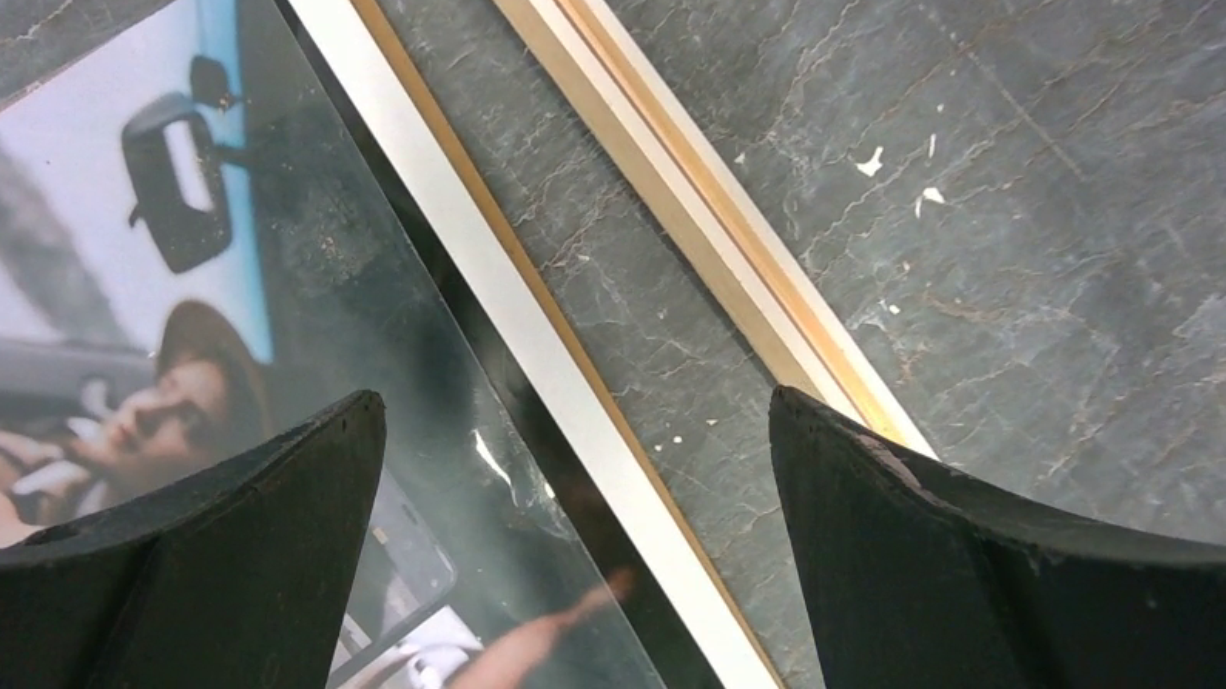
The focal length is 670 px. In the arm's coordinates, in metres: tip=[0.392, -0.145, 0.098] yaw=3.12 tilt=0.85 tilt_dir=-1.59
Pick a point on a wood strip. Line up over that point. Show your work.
Wood strip: at (397, 60)
Spot straight below the gripper: (575, 368)
Gap right in the picture: about -0.058 m
Gap up in the picture: about 0.104 m
Picture right, in the arm's axes = (cos(yaw), sin(yaw)) = (cos(3.12), sin(3.12)) = (-1.000, 0.022)
Picture up, in the arm's axes = (-sin(yaw), cos(yaw)) = (-0.022, -1.000)
Move = gap right * picture right + gap up * picture up = -0.058 * (-1.000, 0.022) + 0.104 * (-0.022, -1.000) = (0.056, -0.105) m
New position = tip + move = (0.392, -0.145) + (0.056, -0.105) = (0.448, -0.250) m
Length of the move = sqrt(0.056^2 + (-0.105)^2) = 0.119 m
Lined up to begin with (within 0.02 m)? 0.119 >= 0.02, so no
